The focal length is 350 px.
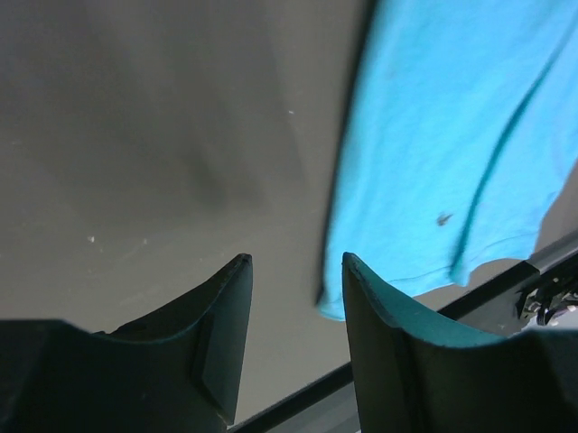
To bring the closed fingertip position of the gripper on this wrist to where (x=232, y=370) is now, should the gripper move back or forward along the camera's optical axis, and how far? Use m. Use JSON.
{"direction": "back", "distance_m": 0.038}

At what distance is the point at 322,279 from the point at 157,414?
0.177 m

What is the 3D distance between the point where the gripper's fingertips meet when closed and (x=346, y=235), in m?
0.067

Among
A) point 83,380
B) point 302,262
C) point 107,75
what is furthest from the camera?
point 302,262

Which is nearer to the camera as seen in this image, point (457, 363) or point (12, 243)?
point (457, 363)

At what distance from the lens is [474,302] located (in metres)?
0.358

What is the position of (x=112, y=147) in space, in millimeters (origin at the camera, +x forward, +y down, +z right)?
(133, -26, -69)

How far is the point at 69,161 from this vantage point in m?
0.130

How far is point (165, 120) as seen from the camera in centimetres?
13.5

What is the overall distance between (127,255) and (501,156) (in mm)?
227

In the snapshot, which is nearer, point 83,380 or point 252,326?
point 83,380

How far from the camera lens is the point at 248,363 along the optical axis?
25.3cm

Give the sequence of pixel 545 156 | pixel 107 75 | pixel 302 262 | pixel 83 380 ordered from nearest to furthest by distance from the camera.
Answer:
pixel 83 380 < pixel 107 75 < pixel 302 262 < pixel 545 156

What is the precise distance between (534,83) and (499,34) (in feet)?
0.165

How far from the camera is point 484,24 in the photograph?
16.3 centimetres

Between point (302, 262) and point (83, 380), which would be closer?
point (83, 380)

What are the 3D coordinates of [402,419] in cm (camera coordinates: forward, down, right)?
(7.0, 4.1, 2.2)

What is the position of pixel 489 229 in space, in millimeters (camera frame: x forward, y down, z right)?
(273, 10, 153)

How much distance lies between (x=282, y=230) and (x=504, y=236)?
0.205 metres

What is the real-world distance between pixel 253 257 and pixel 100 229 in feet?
0.255

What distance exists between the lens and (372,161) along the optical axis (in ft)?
0.601

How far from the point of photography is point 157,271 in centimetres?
17.5

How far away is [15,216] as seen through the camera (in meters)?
0.133

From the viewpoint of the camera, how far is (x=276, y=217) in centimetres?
18.6

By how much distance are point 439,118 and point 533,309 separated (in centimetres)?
33.1

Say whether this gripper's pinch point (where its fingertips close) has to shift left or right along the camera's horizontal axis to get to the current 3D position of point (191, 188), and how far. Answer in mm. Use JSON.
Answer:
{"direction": "left", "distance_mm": 46}

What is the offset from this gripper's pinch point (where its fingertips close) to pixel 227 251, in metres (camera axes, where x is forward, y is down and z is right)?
(0.036, -0.001, -0.036)
